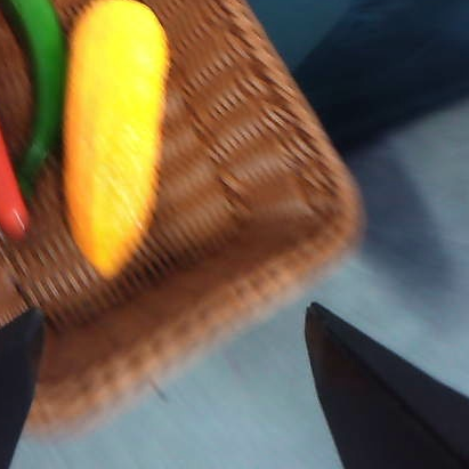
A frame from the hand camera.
pointing at the green pepper at (21, 24): required horizontal and vertical move
No need to be exact. About 8 cm left and 6 cm up.
Distance and direction, both horizontal and vertical, from the gripper's aim to the yellow-orange corn at (113, 131)? No need to be exact. Go 3 cm left and 1 cm up.
Advance the TCP 30 cm along its approach direction: would it remain short of the brown wicker basket at (259, 184)? no
Which way is the brown wicker basket at (259, 184), left or right of the gripper jaws? I'd say right.
10 cm forward along the gripper axis — would that still leave it short of the green pepper at (21, 24)? yes
